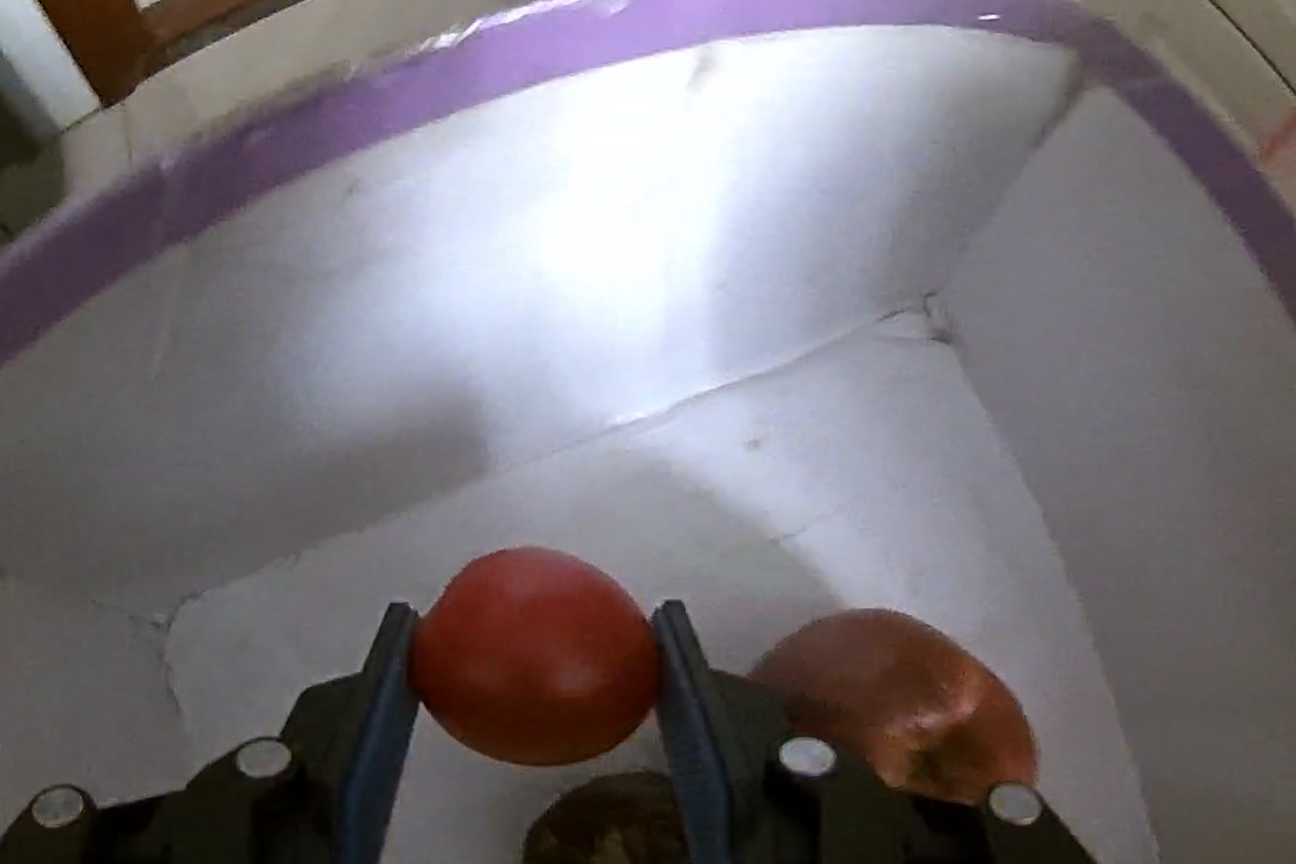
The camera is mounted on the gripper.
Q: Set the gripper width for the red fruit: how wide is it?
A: approx. 3.6 centimetres
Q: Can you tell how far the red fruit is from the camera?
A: approx. 9.8 centimetres
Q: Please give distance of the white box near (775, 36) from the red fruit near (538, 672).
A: approx. 10.3 centimetres
